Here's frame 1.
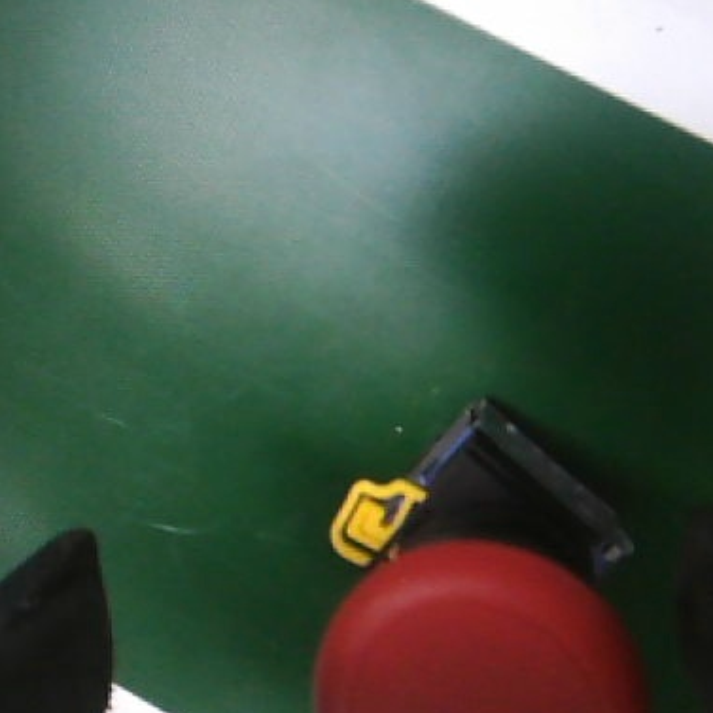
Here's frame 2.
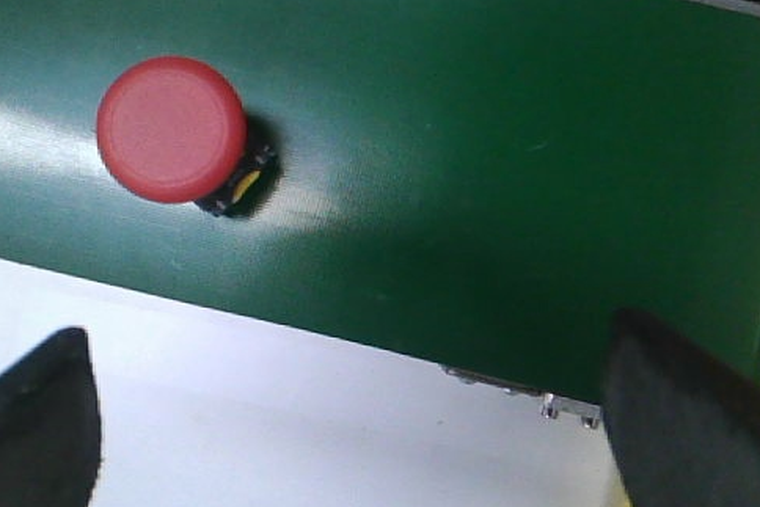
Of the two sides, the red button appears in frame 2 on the left.
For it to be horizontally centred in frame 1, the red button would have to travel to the left.
